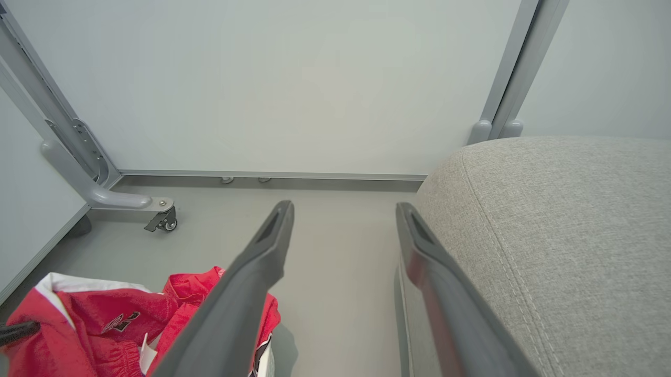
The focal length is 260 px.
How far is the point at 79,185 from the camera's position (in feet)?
1.897

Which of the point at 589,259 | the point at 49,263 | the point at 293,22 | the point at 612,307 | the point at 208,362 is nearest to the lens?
the point at 208,362

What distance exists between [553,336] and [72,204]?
863 millimetres

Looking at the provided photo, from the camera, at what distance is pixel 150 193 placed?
2.503 feet

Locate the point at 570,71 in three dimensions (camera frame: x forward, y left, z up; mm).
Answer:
(484, -461, 229)

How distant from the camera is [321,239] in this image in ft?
2.051

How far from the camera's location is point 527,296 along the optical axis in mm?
181

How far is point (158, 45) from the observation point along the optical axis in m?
0.497

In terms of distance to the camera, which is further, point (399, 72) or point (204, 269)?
point (204, 269)

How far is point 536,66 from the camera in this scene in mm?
486

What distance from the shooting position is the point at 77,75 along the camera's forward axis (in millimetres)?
541

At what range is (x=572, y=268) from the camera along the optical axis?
17.8 cm

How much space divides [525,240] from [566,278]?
39mm

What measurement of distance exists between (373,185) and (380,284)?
309mm

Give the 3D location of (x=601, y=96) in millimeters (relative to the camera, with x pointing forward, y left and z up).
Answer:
(508, -554, 191)

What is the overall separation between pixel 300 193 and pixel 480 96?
1.650ft

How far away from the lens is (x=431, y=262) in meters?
0.076

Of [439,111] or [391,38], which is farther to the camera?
[439,111]

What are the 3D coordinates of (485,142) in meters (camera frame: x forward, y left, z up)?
(0.333, -0.196, 0.059)

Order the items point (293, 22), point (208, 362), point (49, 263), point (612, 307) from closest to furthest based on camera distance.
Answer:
point (208, 362)
point (612, 307)
point (293, 22)
point (49, 263)

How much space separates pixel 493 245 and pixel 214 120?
23.87 inches

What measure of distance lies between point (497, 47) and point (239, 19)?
48.0 centimetres

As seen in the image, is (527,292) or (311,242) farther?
(311,242)
